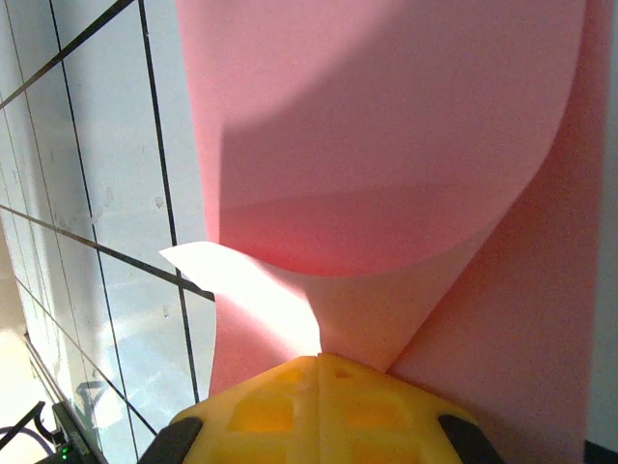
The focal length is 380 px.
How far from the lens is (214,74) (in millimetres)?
102

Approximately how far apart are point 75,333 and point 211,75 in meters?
0.286

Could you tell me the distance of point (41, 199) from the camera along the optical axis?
11.71 inches

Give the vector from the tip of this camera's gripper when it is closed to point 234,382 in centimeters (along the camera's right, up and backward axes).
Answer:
(-2.7, -1.4, -3.3)

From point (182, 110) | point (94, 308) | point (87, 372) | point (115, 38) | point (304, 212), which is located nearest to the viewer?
point (304, 212)

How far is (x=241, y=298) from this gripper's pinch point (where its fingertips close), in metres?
0.033

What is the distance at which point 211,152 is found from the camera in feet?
0.362

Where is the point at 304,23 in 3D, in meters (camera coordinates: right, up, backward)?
(-0.001, 0.043, -0.077)

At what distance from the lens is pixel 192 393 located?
15.8 centimetres

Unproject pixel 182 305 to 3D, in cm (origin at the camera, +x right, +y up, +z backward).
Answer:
(-4.9, -2.7, -14.8)

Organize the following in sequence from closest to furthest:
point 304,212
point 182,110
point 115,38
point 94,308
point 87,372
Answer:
point 304,212
point 182,110
point 115,38
point 94,308
point 87,372

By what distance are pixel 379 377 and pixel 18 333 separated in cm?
69.8

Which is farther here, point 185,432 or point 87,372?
point 87,372

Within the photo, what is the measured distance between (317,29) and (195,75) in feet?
0.159

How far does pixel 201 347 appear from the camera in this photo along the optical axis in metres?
0.143

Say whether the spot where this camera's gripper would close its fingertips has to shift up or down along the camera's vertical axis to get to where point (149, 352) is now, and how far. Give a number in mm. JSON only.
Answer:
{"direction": "down", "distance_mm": 23}

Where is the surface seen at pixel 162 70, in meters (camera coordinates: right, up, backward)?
(-0.047, 0.053, -0.122)

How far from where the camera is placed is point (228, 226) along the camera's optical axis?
4.38 inches

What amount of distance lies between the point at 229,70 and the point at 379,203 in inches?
2.19

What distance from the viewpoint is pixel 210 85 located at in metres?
0.105

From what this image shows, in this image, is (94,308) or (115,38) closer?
(115,38)

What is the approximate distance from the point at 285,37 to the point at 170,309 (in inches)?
4.61

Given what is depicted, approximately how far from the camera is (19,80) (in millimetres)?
267

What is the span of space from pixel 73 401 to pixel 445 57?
1.502ft

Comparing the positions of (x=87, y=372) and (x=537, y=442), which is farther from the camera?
(x=87, y=372)

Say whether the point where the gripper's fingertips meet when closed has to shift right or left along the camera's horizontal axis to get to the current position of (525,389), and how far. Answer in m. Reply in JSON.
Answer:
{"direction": "right", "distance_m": 0.033}

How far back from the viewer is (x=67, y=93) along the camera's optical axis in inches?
7.79
